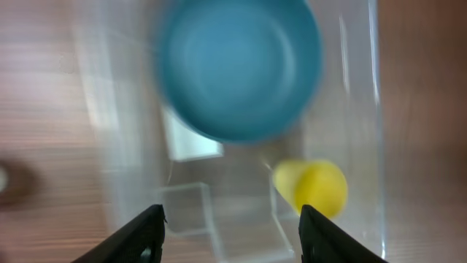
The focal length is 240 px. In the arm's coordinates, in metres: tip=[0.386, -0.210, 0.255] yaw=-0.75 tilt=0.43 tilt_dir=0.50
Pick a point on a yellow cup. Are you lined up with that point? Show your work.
Yellow cup: at (309, 191)
Going straight down, the gripper lands at: (207, 145)
Error right in the image ≈ 0.110 m
Error up in the image ≈ -0.039 m
Image right, in the arm's axes = (cos(yaw), sin(yaw)) = (cos(-0.75), sin(-0.75)) = (0.732, -0.682)
Image up, in the arm's axes = (-sin(yaw), cos(yaw)) = (0.682, 0.732)
Move = error right × image right + error up × image up = 0.110 × (0.732, -0.682) + (-0.039) × (0.682, 0.732) = (0.054, -0.104) m
New position = tip + move = (0.386, -0.210) + (0.054, -0.104) = (0.440, -0.314) m
Length of the move = √(0.054² + (-0.104)²) = 0.117 m
Lined up (within 0.02 m)? 0.117 ≥ 0.02, so no
